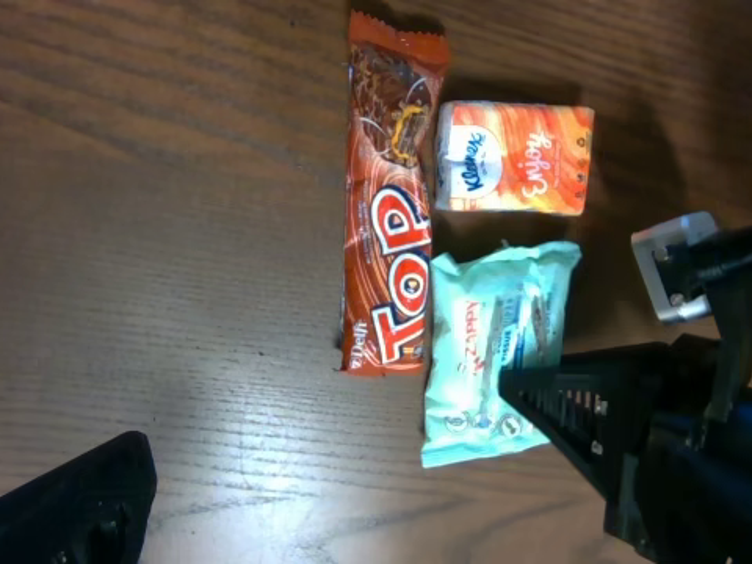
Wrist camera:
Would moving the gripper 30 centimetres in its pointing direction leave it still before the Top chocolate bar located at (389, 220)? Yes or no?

No.

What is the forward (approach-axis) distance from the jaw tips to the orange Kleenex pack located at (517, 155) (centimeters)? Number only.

17.5

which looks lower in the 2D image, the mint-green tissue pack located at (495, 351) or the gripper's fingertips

The gripper's fingertips.

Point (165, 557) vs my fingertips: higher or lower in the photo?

Lower.

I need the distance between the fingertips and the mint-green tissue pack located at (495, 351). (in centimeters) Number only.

17.4

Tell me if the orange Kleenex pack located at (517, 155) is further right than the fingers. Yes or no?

Yes.

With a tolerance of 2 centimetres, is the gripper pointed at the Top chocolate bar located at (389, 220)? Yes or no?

Yes.

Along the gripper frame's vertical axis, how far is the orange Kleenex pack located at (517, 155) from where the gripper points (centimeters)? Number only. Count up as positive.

2.0

